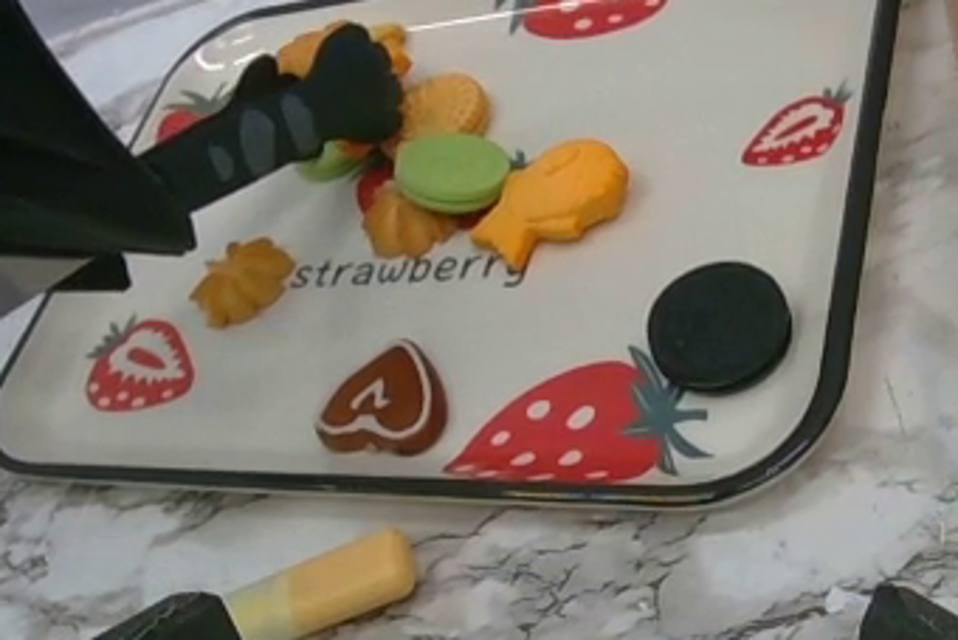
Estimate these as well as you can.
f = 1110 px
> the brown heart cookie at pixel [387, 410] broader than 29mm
yes
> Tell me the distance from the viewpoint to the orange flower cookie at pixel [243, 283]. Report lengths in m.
0.448m
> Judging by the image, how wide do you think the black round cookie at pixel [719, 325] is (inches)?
1.8in
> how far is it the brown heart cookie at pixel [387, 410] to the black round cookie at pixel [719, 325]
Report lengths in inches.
4.6in
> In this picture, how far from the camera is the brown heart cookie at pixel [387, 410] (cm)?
38.1cm
